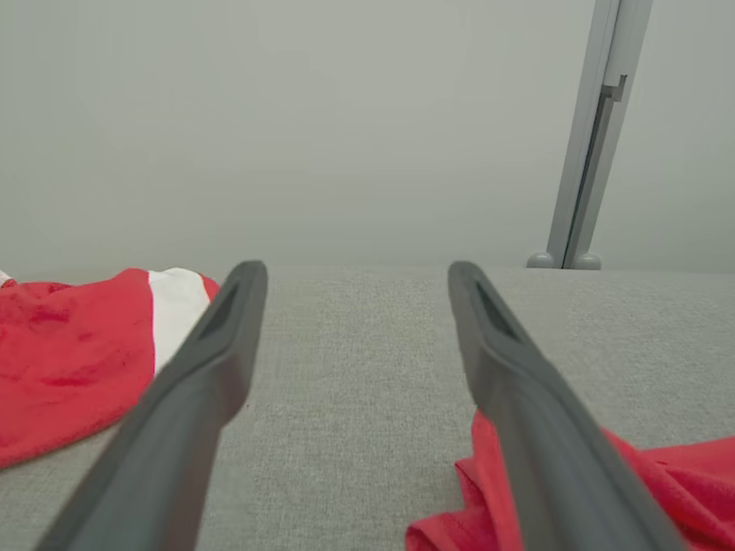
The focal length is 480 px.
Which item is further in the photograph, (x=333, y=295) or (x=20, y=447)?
(x=333, y=295)

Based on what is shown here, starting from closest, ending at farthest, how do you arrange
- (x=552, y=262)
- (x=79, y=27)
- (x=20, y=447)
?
1. (x=20, y=447)
2. (x=79, y=27)
3. (x=552, y=262)

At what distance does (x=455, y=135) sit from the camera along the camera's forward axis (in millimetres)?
649

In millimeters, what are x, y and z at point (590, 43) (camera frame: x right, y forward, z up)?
(284, 583, 296)

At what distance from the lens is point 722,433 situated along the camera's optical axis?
0.25 metres

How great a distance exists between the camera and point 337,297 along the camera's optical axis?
377mm

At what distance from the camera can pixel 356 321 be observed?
13.69 inches

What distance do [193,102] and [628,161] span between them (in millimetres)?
611

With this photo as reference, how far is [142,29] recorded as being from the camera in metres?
0.60

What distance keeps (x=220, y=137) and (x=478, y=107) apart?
1.187ft

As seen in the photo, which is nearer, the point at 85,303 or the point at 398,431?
the point at 398,431

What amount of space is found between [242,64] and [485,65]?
1.048 feet

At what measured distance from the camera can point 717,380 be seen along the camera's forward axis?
0.29 meters

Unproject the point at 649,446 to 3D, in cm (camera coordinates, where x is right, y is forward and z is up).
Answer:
(14.4, 24.4, -8.7)

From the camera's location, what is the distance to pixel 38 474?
0.774ft

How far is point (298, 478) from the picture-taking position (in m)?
0.23

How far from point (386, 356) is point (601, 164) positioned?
52.2cm

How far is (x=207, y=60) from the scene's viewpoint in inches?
24.19

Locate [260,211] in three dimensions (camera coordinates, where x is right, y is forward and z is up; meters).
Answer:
(-0.162, 0.721, 0.097)

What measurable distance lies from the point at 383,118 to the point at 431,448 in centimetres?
49.8

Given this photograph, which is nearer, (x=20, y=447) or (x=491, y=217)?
(x=20, y=447)

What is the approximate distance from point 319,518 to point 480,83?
1.849 feet

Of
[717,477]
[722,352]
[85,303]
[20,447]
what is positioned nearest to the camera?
[717,477]
